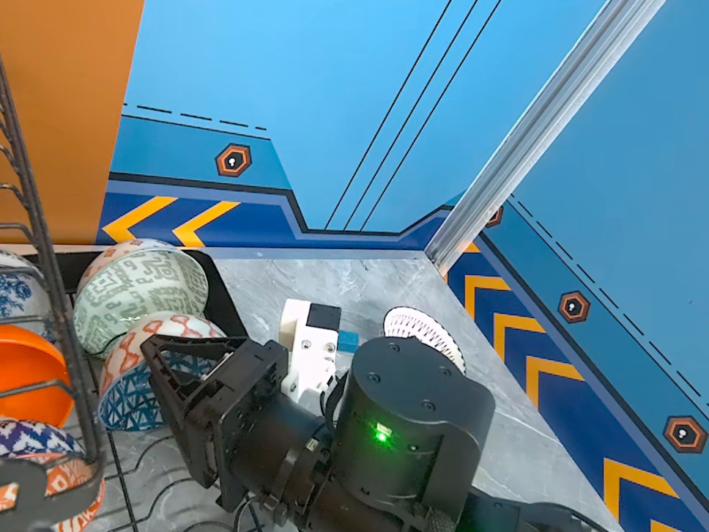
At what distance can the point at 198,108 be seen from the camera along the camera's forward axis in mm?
501

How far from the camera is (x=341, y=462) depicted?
0.786 ft

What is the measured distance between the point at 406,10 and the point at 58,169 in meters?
0.398

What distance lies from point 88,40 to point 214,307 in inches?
9.78

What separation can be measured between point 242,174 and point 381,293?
10.51 inches

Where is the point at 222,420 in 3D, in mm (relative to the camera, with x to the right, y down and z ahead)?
(-73, 79, 261)

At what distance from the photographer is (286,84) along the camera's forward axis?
1.751 feet

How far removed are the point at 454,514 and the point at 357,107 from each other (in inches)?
18.84

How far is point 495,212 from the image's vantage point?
2.799 ft

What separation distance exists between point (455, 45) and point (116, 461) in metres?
0.560

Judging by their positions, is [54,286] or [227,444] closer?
[54,286]

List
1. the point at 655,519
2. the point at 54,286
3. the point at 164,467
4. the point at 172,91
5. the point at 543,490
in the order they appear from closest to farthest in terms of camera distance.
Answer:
the point at 54,286 < the point at 164,467 < the point at 172,91 < the point at 543,490 < the point at 655,519

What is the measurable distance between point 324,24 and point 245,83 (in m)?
0.098

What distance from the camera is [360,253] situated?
776 mm

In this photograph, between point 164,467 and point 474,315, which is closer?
point 164,467

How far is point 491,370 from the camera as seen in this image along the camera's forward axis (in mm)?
736

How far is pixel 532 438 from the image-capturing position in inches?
26.66

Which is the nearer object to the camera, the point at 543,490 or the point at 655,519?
the point at 543,490

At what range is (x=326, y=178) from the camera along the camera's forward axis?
67.0 cm

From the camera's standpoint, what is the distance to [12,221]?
1.562 ft

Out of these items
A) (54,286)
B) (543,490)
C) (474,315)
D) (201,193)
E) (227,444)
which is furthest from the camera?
(474,315)

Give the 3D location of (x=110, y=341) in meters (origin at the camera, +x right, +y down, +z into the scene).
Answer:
(-0.204, 0.058, 0.391)

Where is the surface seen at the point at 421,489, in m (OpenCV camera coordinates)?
(0.030, 0.097, 0.231)
